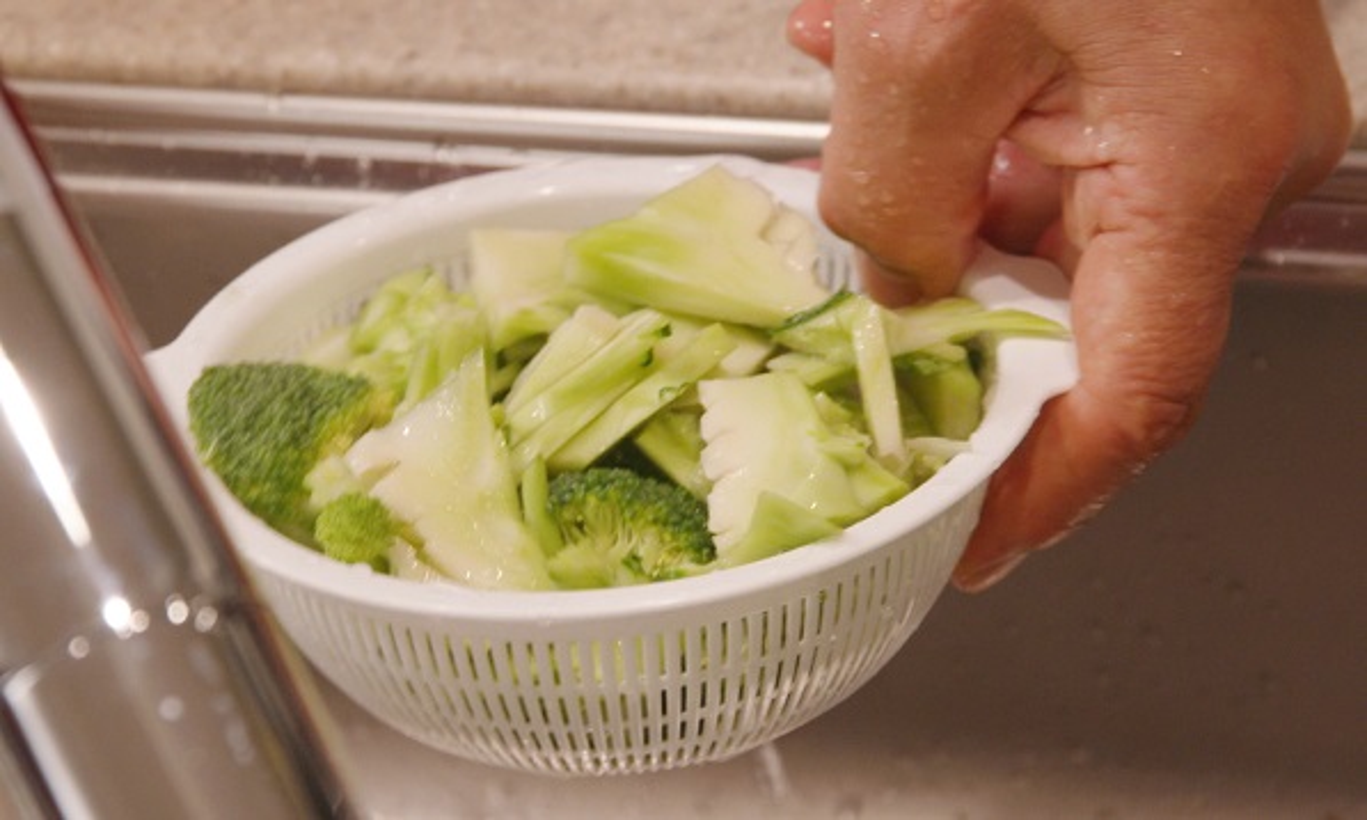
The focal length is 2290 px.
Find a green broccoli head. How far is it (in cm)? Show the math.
Pixel: (278, 431)
Edges: (200, 452), (390, 404)
Size in the image = sqrt((390 - 200)^2 + (452 - 404)^2) = 196 px
Real size ≈ 4.3 cm
Distance from the camera = focal length * real size / size in the image = 2290 * 4.3 / 196 = 50.2 cm
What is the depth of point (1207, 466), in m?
0.601
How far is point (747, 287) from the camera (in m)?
0.536
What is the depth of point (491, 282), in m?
0.561
